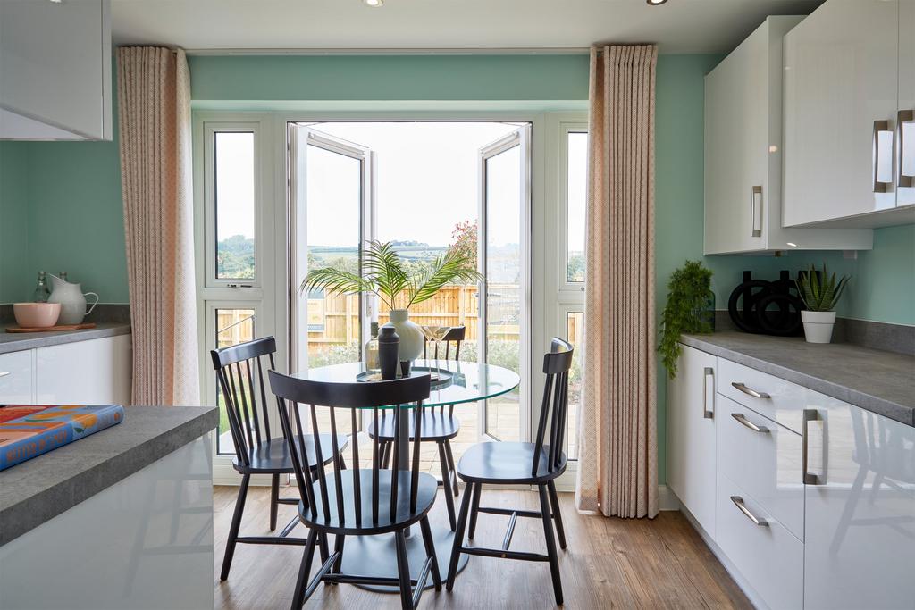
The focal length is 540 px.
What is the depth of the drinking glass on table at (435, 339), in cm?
286.1
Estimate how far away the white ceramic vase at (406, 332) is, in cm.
251.8
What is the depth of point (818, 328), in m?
2.400
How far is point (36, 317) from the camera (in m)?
2.777
